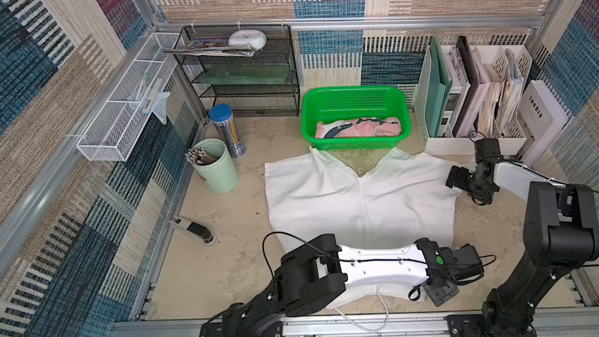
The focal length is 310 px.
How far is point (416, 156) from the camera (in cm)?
106.7
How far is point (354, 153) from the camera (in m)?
1.10
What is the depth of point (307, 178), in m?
1.03
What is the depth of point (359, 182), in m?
0.99
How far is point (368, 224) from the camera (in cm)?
90.8
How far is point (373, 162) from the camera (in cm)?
107.8
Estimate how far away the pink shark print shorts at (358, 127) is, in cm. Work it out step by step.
Edge pixels: (315, 129), (400, 125)
Real size ≈ 29.7 cm
Size in the image = √((400 - 315)² + (129 - 125)²) = 85 px
Depth = focal length · real size / size in the image = 310 · 29.7 / 85 = 108.3 cm
